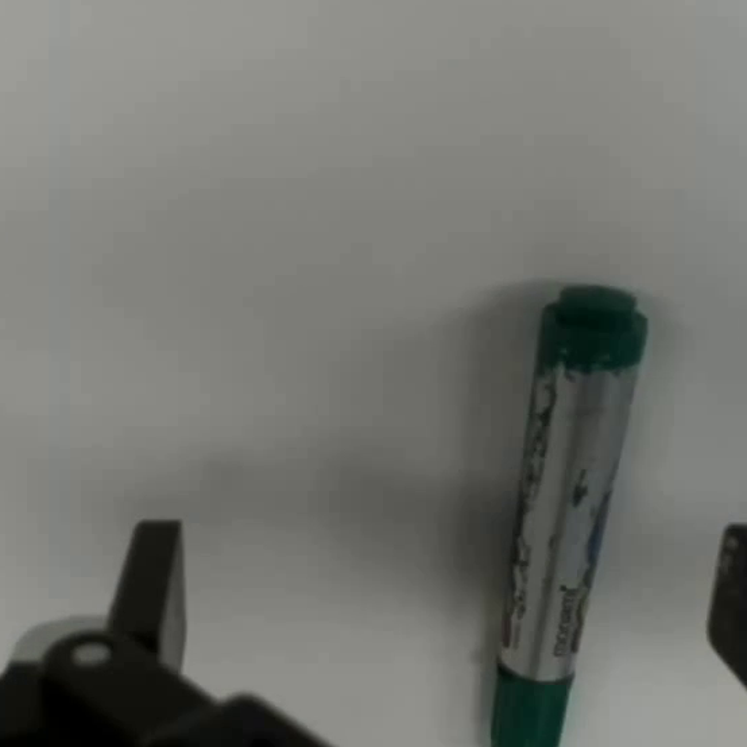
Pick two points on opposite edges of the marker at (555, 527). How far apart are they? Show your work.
Physical span ≈ 1.8 cm
Edges: (516, 522), (603, 535)
Apparent span = √((603 - 516)² + (535 - 522)²) = 88 px
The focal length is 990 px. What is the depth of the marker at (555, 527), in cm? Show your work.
Distance from the camera = focal length × physical span / apparent span = 990 × 1.8 / 88 = 20.2 cm
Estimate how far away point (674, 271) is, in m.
0.20
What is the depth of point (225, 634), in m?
0.24
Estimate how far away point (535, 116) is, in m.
0.18
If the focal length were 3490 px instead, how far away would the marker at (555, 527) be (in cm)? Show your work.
Distance from the camera = focal length × physical span / apparent span = 3490 × 1.8 / 88 = 71.4 cm
